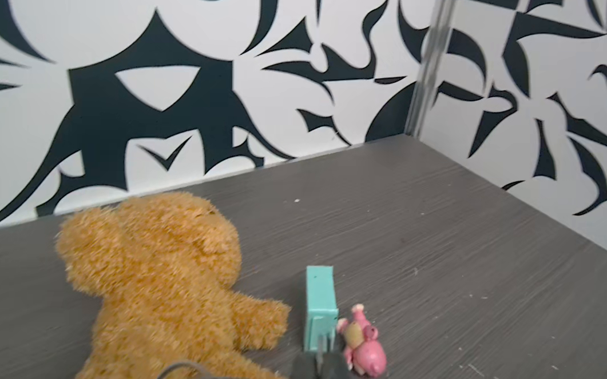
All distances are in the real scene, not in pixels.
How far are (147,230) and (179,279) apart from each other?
6.9cm

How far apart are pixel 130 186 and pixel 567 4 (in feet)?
2.600

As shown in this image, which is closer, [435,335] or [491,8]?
[435,335]

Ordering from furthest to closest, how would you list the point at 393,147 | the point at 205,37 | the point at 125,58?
the point at 393,147 → the point at 205,37 → the point at 125,58

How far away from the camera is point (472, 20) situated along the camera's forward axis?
0.780 metres

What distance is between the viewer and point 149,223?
1.265 ft

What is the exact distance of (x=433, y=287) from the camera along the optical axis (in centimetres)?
50.7

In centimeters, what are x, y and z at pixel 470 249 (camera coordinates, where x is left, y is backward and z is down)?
(-25.2, -57.7, 8.2)

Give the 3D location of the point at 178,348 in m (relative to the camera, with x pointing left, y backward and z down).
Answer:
(0.092, -0.298, 0.110)

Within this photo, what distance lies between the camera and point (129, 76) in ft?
1.784

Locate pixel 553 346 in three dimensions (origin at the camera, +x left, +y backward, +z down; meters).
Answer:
(-0.290, -0.448, 0.169)

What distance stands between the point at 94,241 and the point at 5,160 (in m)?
0.311

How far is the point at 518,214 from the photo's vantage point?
67.2 centimetres

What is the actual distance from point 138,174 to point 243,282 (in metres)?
0.269

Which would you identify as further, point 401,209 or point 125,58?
point 401,209

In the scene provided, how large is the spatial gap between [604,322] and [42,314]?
65.7 cm

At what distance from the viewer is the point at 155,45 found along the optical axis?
545mm

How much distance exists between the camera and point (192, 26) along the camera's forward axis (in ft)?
1.837

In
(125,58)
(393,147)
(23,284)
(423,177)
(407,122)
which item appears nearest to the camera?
(23,284)

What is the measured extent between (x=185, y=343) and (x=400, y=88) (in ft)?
2.404

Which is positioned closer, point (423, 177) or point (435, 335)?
point (435, 335)

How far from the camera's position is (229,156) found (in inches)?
27.51

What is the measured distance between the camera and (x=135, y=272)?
33.9cm
